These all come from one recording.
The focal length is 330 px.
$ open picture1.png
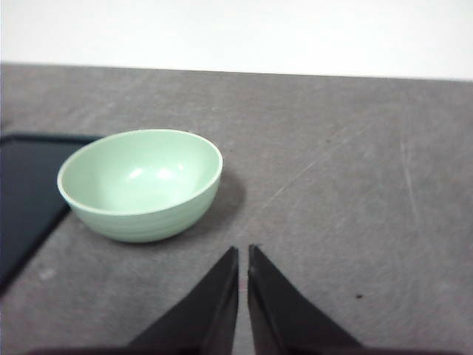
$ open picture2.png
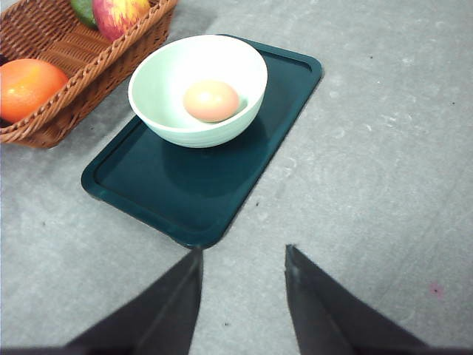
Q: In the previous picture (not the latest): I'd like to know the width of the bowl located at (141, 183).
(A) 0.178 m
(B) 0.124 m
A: (B) 0.124 m
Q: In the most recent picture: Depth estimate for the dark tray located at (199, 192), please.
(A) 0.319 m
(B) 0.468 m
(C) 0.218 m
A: (A) 0.319 m
